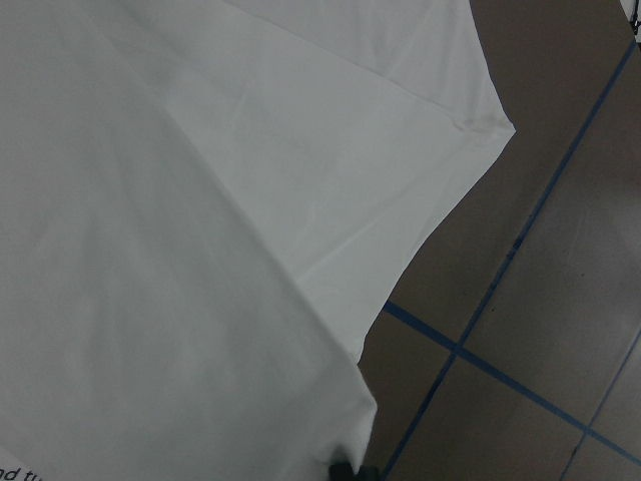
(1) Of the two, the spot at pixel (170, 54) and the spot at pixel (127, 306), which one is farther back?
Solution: The spot at pixel (170, 54)
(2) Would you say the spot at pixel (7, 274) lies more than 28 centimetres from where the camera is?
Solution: No
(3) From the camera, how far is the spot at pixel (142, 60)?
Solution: 26.2 centimetres
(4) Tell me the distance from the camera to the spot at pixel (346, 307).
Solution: 38.2 centimetres
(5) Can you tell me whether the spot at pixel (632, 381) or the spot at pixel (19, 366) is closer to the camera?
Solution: The spot at pixel (19, 366)
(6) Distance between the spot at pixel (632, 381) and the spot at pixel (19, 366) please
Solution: 88.5 centimetres
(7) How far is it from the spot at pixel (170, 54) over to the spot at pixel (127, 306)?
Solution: 14.6 centimetres
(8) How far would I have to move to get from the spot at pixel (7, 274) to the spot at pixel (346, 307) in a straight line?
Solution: 23.8 centimetres
